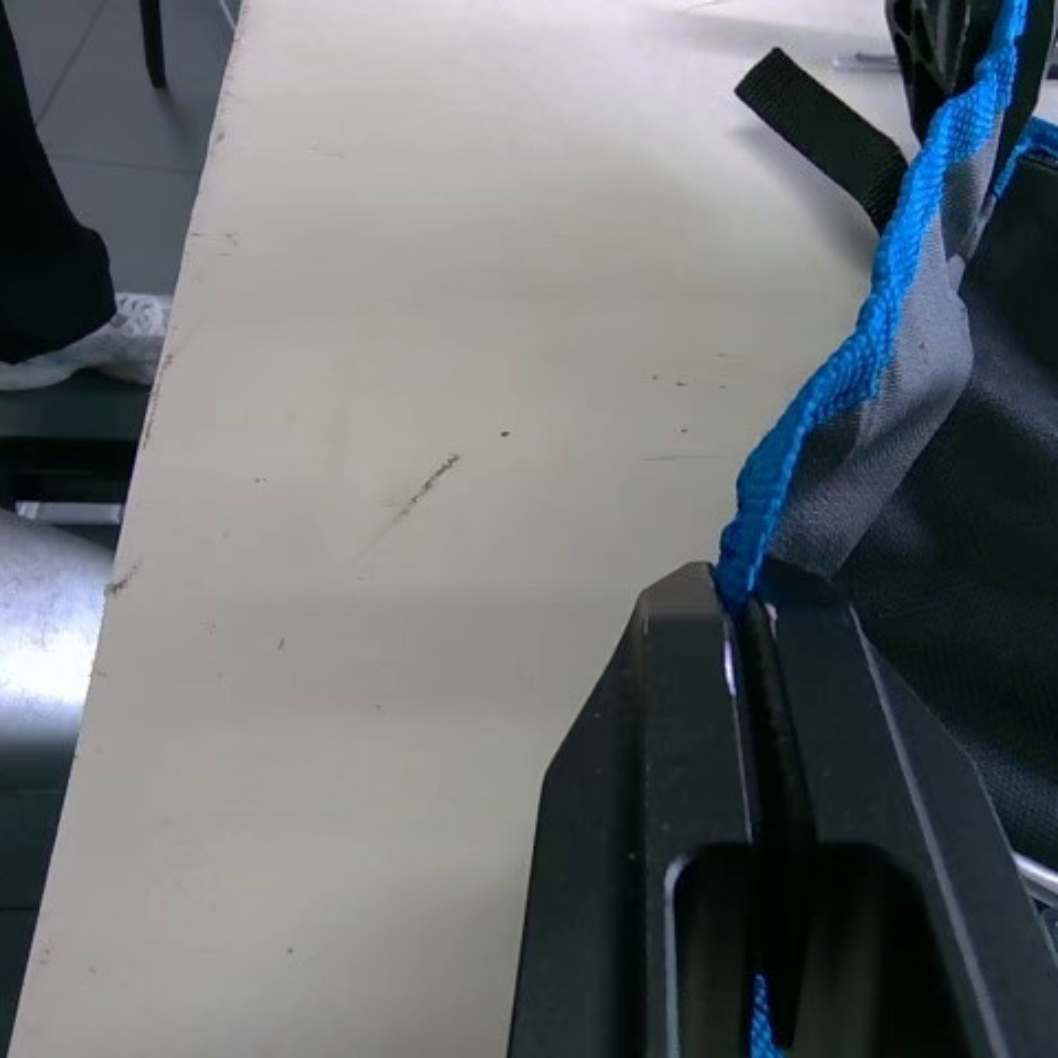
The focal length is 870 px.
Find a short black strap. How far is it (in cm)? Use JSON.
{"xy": [838, 142], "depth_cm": 18.1}
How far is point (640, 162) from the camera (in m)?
0.186
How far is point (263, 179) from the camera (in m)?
0.165
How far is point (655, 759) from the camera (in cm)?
6.1
